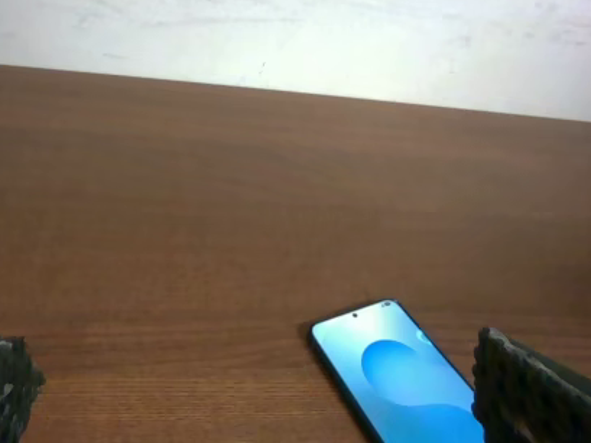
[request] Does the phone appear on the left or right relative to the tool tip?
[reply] In the photo, the phone is found to the right of the gripper.
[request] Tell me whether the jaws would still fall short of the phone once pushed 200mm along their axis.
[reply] no
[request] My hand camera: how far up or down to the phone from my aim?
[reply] On the wrist cam picture, the phone is away from where the fingers aim, vertically, by 154mm down.
